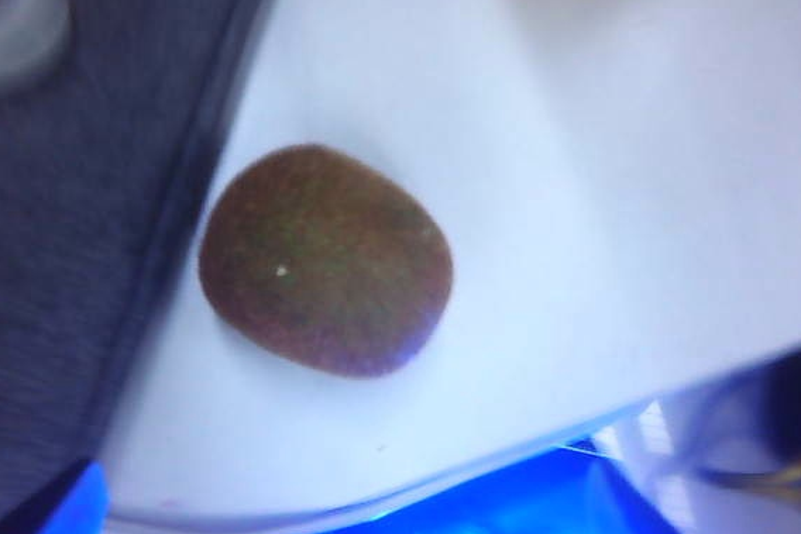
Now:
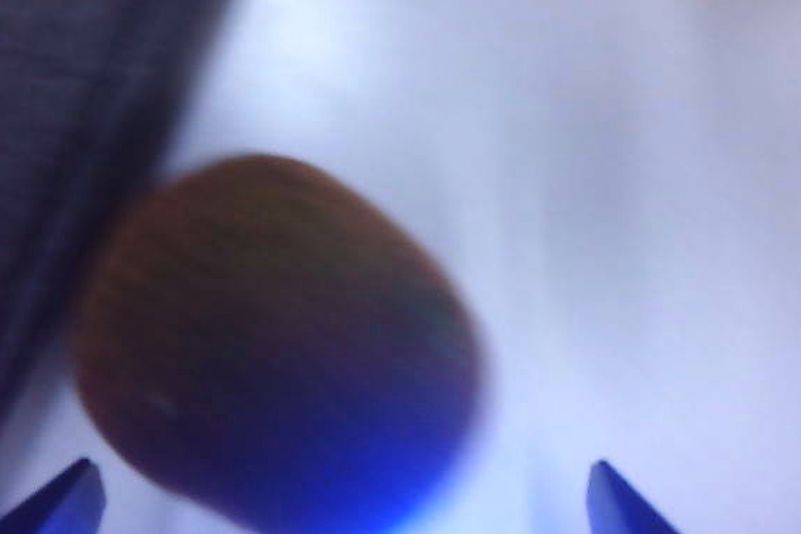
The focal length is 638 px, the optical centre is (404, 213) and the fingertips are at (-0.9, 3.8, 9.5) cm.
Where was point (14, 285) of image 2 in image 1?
[146, 252]
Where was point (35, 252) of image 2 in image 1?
[154, 232]
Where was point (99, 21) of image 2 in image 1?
[183, 84]
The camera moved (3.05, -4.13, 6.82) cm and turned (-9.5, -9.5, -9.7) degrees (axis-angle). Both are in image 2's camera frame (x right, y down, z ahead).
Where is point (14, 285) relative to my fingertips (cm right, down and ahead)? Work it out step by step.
Match in image 1: (146, 252)
Lens distortion: small
With the camera's turn undone = (146, 252) rotated by (9.5, 9.5, 9.7) degrees = (266, 113)
Shift in x = 266 - 14 = 252 px
Pixels from centre = 266 - 404 = -138 px
Depth = (focal length * move right - pixels from centre * move ahead) / shift = (638 * 3.05 - (-138) * 6.82) / 252 = (1945.9 - (-941.16)) / 252 = 2887.06 / 252 = 11.5 cm
Right of the camera = (x - centre x) * depth / focal length = (14 - 404) * 11.5 / 638 = -7.0 cm
Down from the camera = (y - centre y) * depth / focal length = (285 - 213) * 11.5 / 638 = 1.3 cm
Offset = (right, down, depth) - fingertips = (-7.0, 1.3, 11.5) - (-0.9, 3.8, 9.5) = (-6.1, -2.5, 2.0) cm
If I closed now, would that point be between the fingertips? no
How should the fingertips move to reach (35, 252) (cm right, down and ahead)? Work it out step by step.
Match in image 1: (154, 232)
Lens distortion: small
With the camera's turn undone = (154, 232) rotated by (9.5, 9.5, 9.7) degrees = (276, 95)
Shift in x = 276 - 35 = 241 px
Pixels from centre = 276 - 404 = -128 px
Depth = (focal length * move right - pixels from centre * move ahead) / shift = (638 * 3.05 - (-128) * 6.82) / 241 = (1945.9 - (-872.96)) / 241 = 2818.86 / 241 = 11.7 cm
Right of the camera = (x - centre x) * depth / focal length = (35 - 404) * 11.7 / 638 = -6.8 cm
Down from the camera = (y - centre y) * depth / focal length = (252 - 213) * 11.7 / 638 = 0.7 cm
Offset = (right, down, depth) - fingertips = (-6.8, 0.7, 11.7) - (-0.9, 3.8, 9.5) = (-5.9, -3.1, 2.2) cm
If I closed now, would that point be between the fingertips? no
